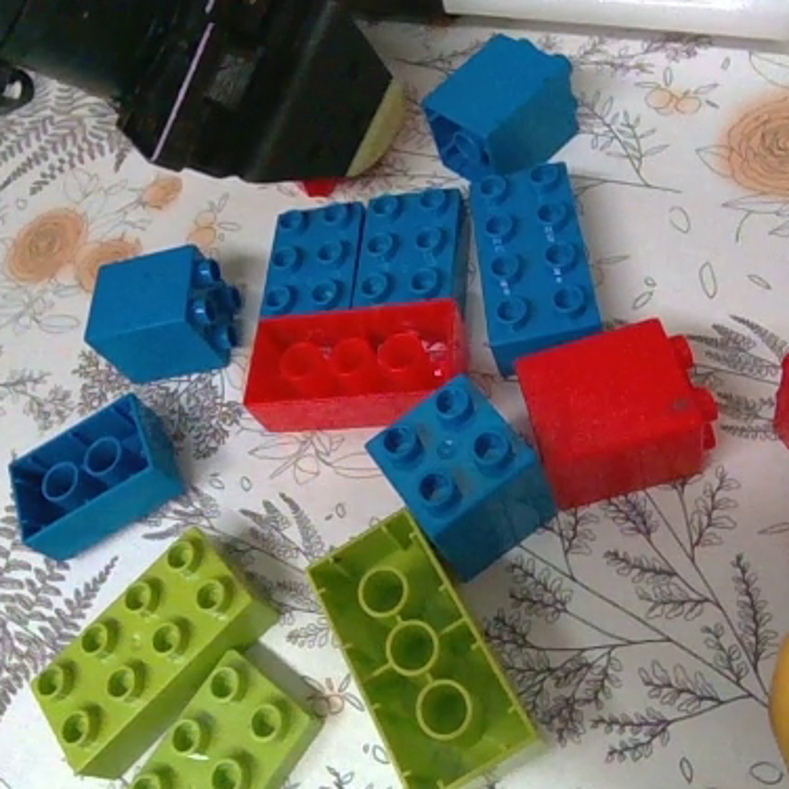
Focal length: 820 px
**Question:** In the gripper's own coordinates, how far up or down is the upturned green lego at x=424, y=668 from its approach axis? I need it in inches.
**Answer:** You'd move 2.9 in down.

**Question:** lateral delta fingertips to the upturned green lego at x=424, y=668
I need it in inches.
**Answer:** Approximately 0.6 in to the right.

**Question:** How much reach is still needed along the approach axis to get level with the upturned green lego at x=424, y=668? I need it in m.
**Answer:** 0.074 m more.

